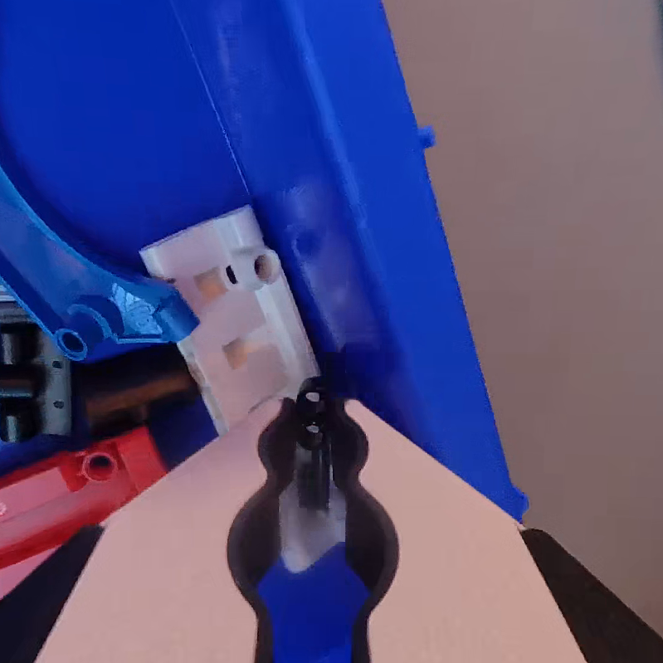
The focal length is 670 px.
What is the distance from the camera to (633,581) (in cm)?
22.6

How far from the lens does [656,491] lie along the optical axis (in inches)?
8.62

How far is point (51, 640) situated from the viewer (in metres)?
0.071

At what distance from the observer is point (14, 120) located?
0.137 m

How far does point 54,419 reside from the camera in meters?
0.144

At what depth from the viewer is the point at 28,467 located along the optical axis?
0.451 ft

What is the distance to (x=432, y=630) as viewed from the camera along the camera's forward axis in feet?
0.243
